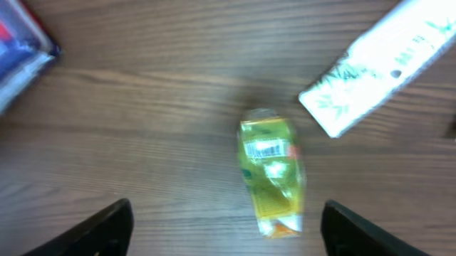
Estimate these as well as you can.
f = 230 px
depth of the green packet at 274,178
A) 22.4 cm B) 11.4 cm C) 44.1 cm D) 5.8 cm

A) 22.4 cm

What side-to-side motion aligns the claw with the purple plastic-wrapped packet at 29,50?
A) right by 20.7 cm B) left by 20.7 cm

B) left by 20.7 cm

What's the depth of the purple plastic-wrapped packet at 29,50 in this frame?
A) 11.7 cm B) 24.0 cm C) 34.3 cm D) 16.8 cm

B) 24.0 cm

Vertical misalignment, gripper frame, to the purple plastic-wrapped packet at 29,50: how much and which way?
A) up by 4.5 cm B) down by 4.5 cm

A) up by 4.5 cm

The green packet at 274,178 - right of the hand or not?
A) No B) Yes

B) Yes

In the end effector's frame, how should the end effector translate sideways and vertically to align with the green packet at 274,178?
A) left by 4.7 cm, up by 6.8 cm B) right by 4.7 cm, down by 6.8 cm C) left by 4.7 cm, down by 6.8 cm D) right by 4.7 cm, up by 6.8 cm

B) right by 4.7 cm, down by 6.8 cm

